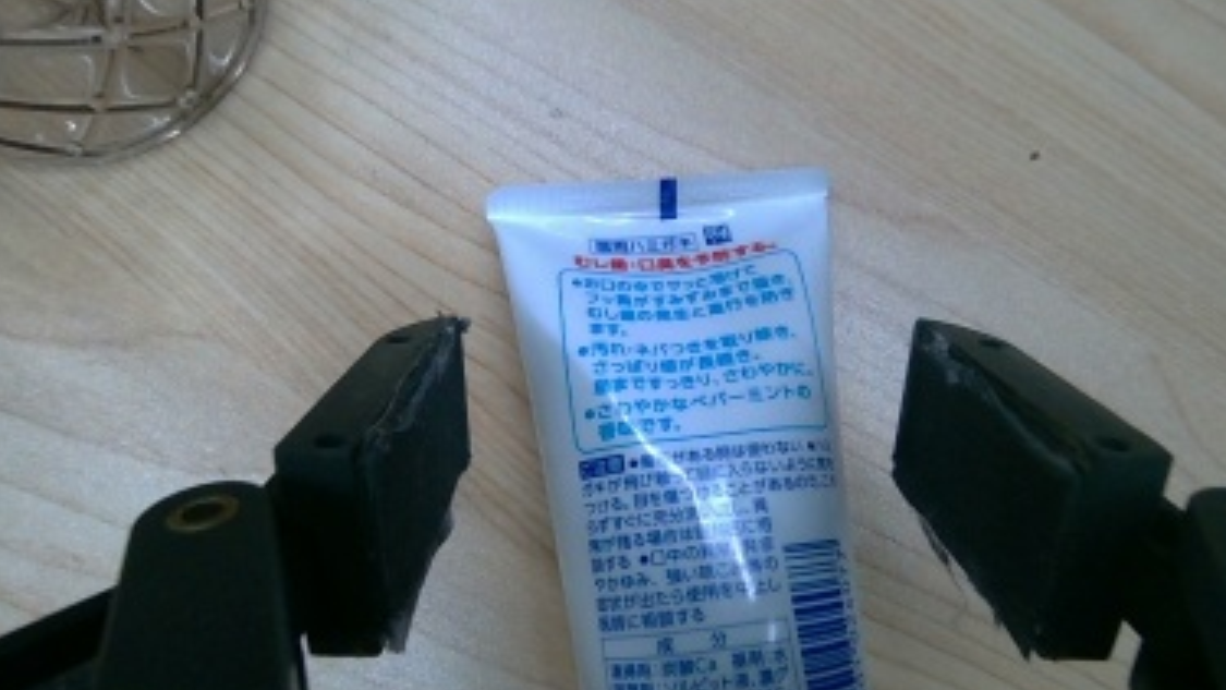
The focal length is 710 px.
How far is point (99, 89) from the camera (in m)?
0.130
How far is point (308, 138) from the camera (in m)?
0.135
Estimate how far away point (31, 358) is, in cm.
12.7
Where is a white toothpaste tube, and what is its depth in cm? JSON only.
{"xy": [684, 361], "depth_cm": 11.4}
